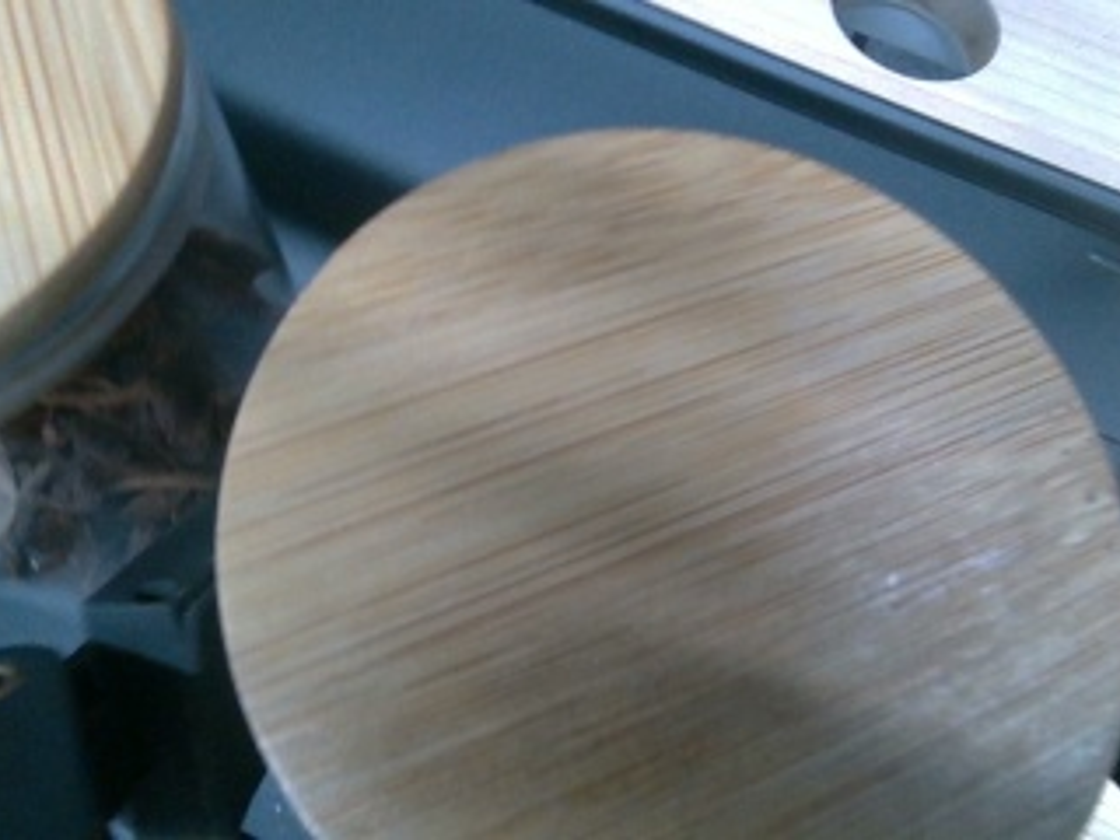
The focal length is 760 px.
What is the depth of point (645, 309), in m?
0.063
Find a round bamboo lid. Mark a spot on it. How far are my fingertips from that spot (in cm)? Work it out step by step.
Where the fingertips would meet: pixel (643, 464), depth ≈ 11.2 cm
Round bamboo lid: pixel (680, 509), depth ≈ 5.7 cm
Forward = object depth - fingertip depth = 5.7 - 11.2 = -5.5 cm
Right of the fingertips ≈ -0.2 cm
Down from the fingertips ≈ 0.0 cm
Total distance = sqrt(forward^2 + right^2 + down^2) = sqrt((-5.5)^2 + (-0.2)^2 + 0.0^2) = 5.5 cm
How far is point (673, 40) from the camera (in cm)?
18.5
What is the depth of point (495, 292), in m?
0.063
